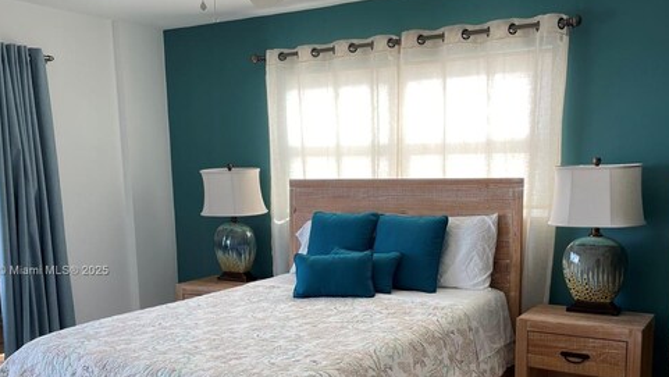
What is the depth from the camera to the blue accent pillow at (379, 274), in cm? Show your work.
Opposite edges: (333, 254), (400, 258)
Physical span parallel to the image plane: about 36.4 cm
Span in pixels = sqrt((400 - 333)^2 + (258 - 254)^2) = 67 px
Focal length: about 640 px
Distance = focal length * physical span / span in pixels = 640 * 36.4 / 67 = 347.7 cm
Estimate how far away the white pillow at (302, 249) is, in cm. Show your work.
Opposite edges: (302, 224), (294, 274)
Physical span parallel to the image plane: about 32.9 cm
Span in pixels = sqrt((302 - 294)^2 + (274 - 224)^2) = 51 px
Distance = focal length * physical span / span in pixels = 640 * 32.9 / 51 = 412.9 cm
